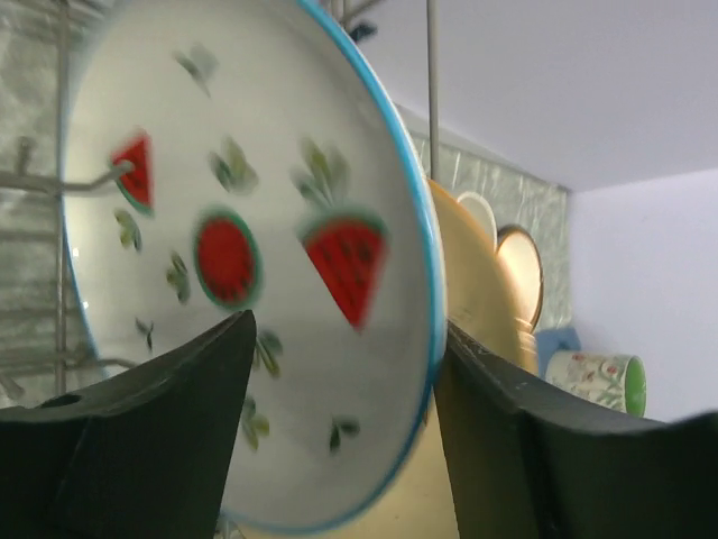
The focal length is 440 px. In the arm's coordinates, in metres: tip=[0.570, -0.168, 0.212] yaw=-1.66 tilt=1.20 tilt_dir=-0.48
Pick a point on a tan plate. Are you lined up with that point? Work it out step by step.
Tan plate: pixel (517, 252)
Spot straight below the gripper: (340, 324)
Gap right in the picture ≈ 0.372 m
Gap up in the picture ≈ 0.098 m
Picture right, in the arm's axes = (cos(yaw), sin(yaw)) = (cos(-1.66), sin(-1.66)) = (-0.089, -0.996)
Picture up, in the arm's axes = (-sin(yaw), cos(yaw)) = (0.996, -0.089)
Move = gap right · picture right + gap up · picture up = 0.372 · (-0.089, -0.996) + 0.098 · (0.996, -0.089) = (0.065, -0.379) m
Target = tip + move = (0.570, -0.168) + (0.065, -0.379) = (0.635, -0.547) m
Length of the move = √(0.065² + (-0.379)²) = 0.385 m
Lined up (within 0.02 m)? 0.385 ≥ 0.02, so no
